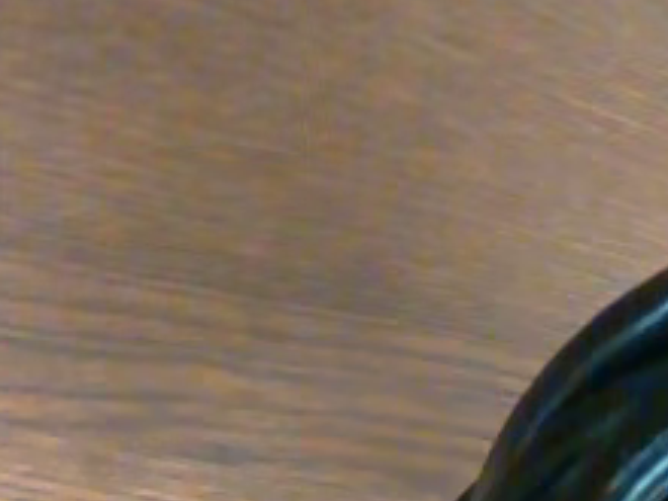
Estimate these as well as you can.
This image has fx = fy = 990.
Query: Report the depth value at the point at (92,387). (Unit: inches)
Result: 8.9 in, roughly.
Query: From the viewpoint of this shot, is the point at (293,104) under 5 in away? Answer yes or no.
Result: no
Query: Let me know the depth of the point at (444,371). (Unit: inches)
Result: 9.6 in from the camera.
